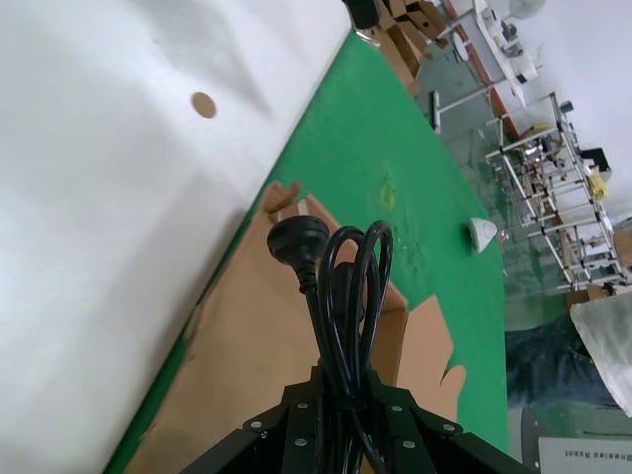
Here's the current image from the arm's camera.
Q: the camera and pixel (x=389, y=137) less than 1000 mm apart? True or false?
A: True.
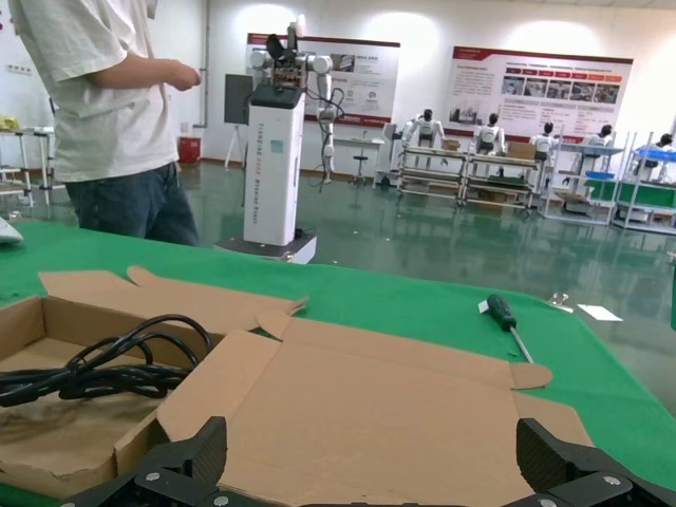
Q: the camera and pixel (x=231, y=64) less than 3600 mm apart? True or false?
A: False.
